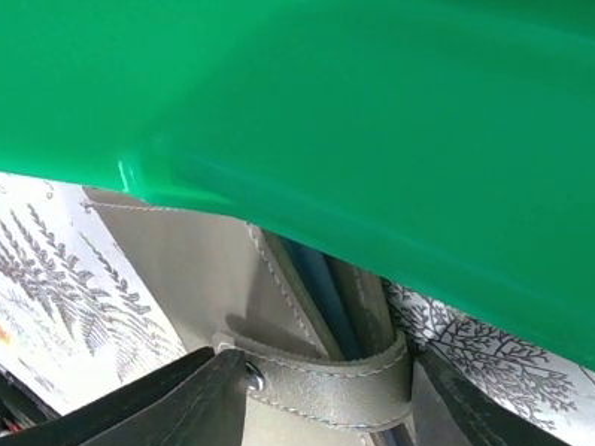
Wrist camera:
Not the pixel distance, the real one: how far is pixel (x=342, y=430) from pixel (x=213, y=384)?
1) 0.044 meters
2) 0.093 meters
1)
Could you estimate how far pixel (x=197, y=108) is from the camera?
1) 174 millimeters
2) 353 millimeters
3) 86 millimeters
3)
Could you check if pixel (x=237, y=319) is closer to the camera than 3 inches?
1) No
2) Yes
1)
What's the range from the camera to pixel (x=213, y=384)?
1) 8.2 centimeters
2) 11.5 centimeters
2)
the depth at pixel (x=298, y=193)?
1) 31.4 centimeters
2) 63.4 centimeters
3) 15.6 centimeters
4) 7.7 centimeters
4)
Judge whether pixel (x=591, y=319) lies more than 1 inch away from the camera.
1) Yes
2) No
1)
